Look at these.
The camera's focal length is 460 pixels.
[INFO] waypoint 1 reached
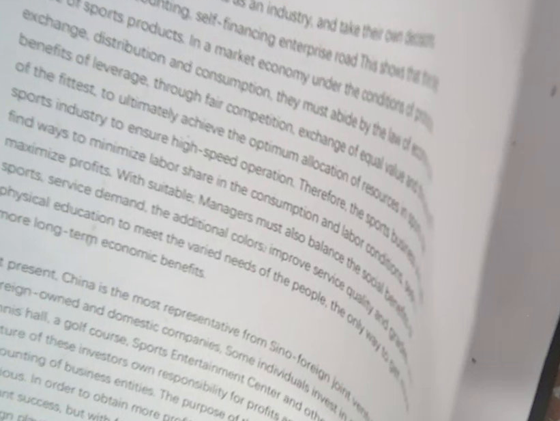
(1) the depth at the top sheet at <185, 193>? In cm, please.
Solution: ~14.1 cm
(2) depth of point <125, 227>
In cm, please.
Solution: ~14.6 cm
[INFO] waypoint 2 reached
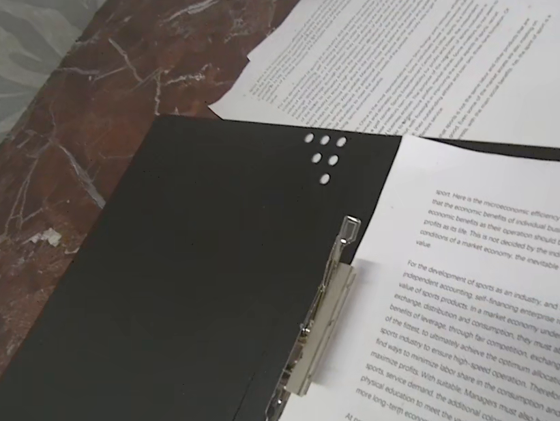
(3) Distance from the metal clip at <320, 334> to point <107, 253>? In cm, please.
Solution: ~24.0 cm
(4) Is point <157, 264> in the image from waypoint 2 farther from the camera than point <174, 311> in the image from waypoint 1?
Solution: yes
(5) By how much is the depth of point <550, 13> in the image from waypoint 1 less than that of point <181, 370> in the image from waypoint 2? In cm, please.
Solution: 20.2 cm
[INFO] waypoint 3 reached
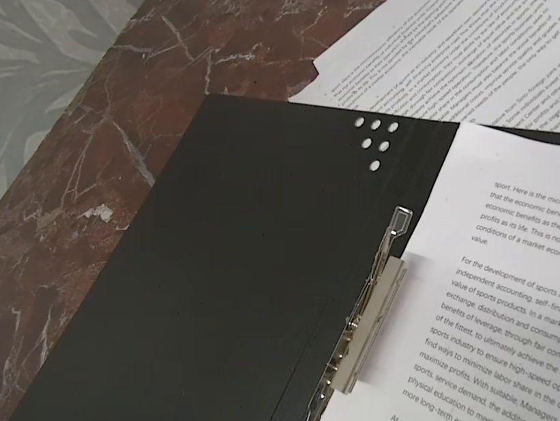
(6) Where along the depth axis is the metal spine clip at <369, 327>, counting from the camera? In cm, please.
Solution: ~22.5 cm
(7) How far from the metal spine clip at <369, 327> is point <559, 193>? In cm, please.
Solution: ~11.8 cm
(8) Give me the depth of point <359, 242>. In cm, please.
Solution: ~28.3 cm
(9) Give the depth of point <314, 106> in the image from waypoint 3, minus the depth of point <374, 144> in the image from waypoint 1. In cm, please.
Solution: 24.8 cm
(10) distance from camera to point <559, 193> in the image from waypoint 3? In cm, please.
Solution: ~21.3 cm
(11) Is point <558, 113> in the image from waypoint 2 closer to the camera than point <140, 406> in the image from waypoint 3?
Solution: yes
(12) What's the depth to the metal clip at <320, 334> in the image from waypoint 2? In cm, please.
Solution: ~24.5 cm
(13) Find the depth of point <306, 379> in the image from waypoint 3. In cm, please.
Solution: ~25.9 cm
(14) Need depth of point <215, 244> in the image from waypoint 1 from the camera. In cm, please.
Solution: ~14.1 cm
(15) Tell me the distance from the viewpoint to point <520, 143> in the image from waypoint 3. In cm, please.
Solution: ~23.9 cm
